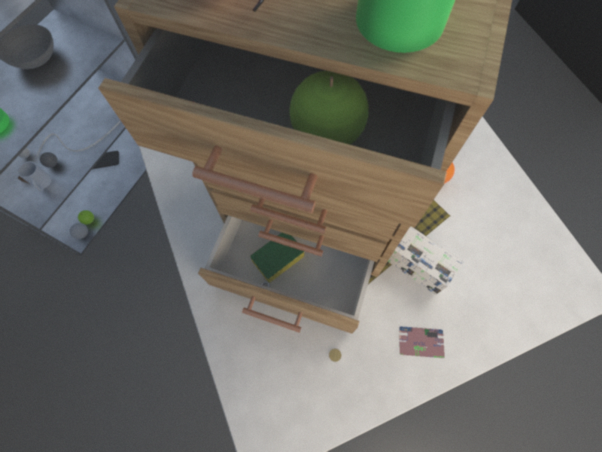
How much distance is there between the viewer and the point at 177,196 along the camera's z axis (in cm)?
87.8

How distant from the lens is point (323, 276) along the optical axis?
0.784 m

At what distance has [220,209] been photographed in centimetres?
71.0

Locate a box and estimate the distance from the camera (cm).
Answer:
(425, 261), 73.5 cm

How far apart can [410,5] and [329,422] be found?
66.4cm

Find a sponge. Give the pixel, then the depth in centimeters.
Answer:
(275, 258), 76.2 centimeters

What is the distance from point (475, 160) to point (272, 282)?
1.811ft

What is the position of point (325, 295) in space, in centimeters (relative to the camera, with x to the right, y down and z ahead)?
(4.9, 13.9, 76.9)

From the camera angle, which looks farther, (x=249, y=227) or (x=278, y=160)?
(x=249, y=227)

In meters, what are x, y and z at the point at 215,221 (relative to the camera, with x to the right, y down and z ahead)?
(-0.189, -0.009, 0.852)

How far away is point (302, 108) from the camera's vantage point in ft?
1.166

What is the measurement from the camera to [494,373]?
1417 mm

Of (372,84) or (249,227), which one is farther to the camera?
(249,227)

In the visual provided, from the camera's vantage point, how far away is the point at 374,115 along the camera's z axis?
0.424 m

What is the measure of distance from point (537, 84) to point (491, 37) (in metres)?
1.976

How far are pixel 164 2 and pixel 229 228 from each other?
1.527ft

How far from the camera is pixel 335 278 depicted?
30.79 inches

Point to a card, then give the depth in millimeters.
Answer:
[421,342], 748 millimeters

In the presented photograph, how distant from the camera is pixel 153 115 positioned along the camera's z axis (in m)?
0.345

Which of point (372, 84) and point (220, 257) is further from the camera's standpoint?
point (220, 257)
